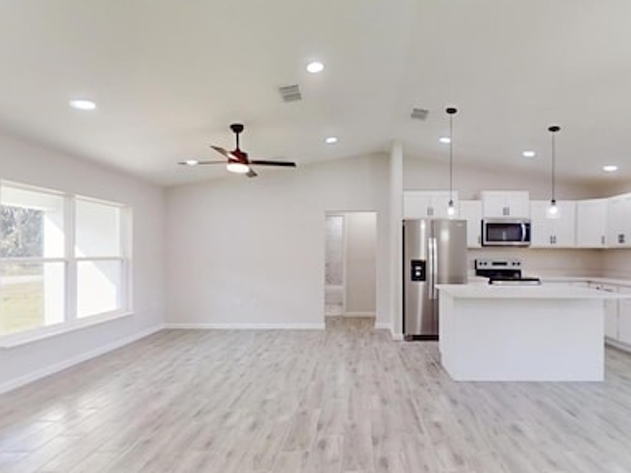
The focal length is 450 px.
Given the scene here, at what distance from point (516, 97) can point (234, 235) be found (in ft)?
16.5

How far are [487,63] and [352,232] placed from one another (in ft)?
19.5

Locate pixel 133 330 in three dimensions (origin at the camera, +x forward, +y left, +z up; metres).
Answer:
(6.85, 2.63, -1.40)

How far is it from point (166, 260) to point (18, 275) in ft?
10.2

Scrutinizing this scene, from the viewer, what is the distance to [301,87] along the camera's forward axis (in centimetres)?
429

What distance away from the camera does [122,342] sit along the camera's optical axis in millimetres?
6491

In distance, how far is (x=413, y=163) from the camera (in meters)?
7.54

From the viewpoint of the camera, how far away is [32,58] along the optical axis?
3133mm

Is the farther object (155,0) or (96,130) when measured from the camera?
(96,130)

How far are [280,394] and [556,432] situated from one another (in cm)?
234

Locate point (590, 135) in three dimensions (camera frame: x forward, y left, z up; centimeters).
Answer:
(491, -320, 117)

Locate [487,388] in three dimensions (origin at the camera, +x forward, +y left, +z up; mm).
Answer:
(4174, -1687, -1485)

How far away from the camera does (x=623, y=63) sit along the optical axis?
324cm

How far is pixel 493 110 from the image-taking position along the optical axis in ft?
15.6

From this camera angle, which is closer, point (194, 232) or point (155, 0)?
point (155, 0)

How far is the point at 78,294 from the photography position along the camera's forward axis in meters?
5.79

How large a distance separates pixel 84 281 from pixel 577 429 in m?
5.72

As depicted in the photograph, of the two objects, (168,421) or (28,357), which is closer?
(168,421)

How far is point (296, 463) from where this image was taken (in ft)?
9.12

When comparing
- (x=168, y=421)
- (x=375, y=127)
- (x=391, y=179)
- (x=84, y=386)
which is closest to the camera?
(x=168, y=421)

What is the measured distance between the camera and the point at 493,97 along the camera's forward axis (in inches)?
173

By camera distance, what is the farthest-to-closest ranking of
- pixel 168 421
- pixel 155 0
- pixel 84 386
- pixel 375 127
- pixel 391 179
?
1. pixel 391 179
2. pixel 375 127
3. pixel 84 386
4. pixel 168 421
5. pixel 155 0

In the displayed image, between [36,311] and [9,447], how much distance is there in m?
2.22
